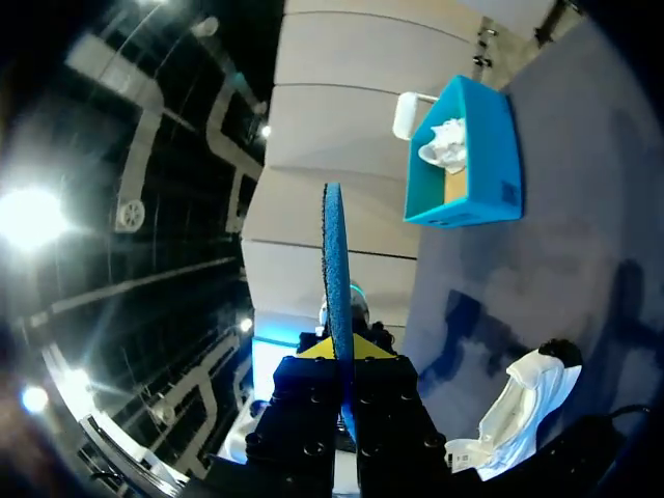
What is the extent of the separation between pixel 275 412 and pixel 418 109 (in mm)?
2090

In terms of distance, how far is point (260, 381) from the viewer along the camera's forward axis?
1.829 metres

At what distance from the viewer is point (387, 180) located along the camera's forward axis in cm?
185.1

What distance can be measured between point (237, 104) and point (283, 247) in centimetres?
427.7

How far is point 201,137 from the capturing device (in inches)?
120.60

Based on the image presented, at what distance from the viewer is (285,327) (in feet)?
6.632

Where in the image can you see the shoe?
[520,410]

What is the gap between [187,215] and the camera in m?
3.255

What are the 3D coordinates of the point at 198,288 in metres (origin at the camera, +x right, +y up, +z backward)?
(-3.047, -0.696, -3.715)

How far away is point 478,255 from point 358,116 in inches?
66.38

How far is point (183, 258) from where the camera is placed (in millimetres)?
3292

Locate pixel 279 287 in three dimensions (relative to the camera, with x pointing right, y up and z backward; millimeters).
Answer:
(-593, -290, -1855)

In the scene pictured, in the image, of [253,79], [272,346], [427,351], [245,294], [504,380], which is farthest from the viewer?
[245,294]

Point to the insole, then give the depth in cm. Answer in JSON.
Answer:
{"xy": [335, 259], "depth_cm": 8.7}

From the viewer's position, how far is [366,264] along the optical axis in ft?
5.481

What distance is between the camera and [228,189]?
14.115ft

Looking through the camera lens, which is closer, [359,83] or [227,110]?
[359,83]

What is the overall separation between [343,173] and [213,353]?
4.706 meters

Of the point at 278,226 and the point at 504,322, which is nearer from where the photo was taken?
the point at 504,322
